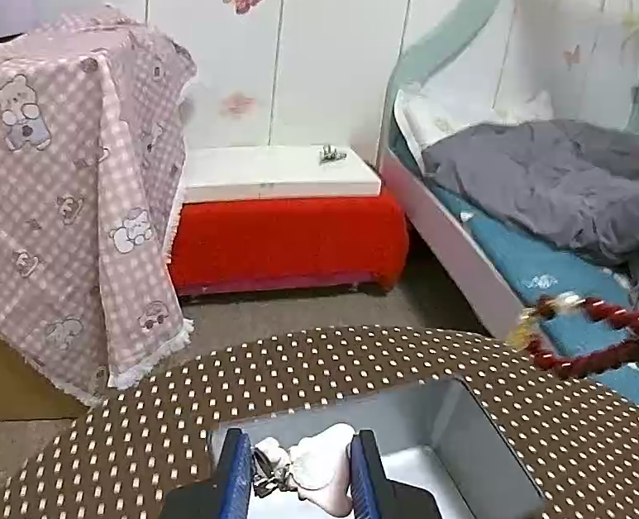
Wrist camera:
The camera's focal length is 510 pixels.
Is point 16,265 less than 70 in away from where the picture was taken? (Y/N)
Y.
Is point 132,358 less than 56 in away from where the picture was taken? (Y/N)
Y.
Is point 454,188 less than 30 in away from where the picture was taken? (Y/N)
N.
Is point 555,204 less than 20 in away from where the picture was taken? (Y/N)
N.
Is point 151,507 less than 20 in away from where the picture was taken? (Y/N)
Y.
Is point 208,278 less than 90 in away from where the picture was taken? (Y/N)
Y.
